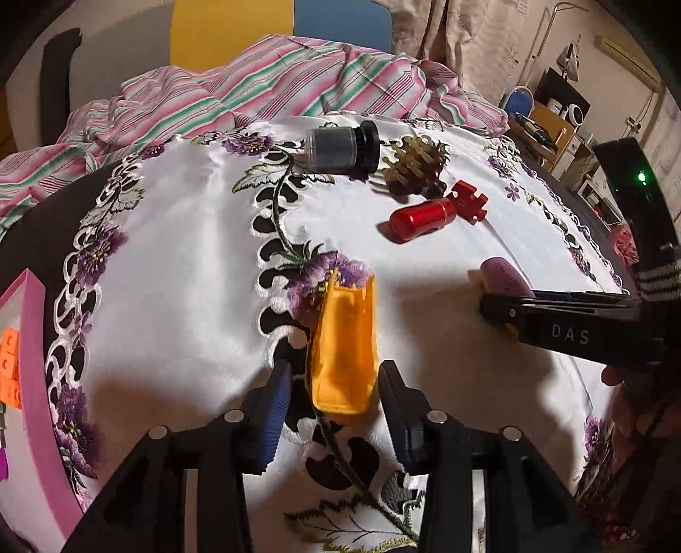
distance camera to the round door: Not visible
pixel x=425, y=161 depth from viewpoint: 202 mm
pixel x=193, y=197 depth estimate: 189 mm
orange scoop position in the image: x=344, y=348
